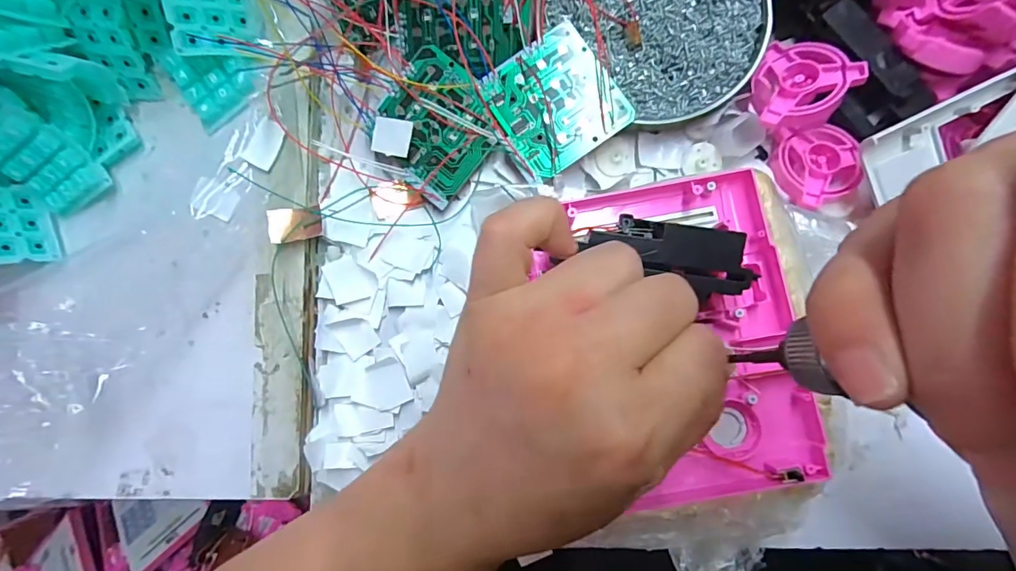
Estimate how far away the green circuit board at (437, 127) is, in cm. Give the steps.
Opposite edges: (474, 81), (404, 166)
True span ≈ 6.6 cm
Apparent span = sqrt((474 - 404)^2 + (166 - 81)^2) = 110 px
Focal length ≈ 470 px
Depth = focal length * true span / apparent span = 470 * 6.6 / 110 = 28.2 cm
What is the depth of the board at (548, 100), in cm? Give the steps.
Opposite edges: (507, 140), (606, 69)
True span ≈ 7.2 cm
Apparent span = sqrt((606 - 507)^2 + (140 - 69)^2) = 122 px
Depth = focal length * true span / apparent span = 470 * 7.2 / 122 = 27.7 cm
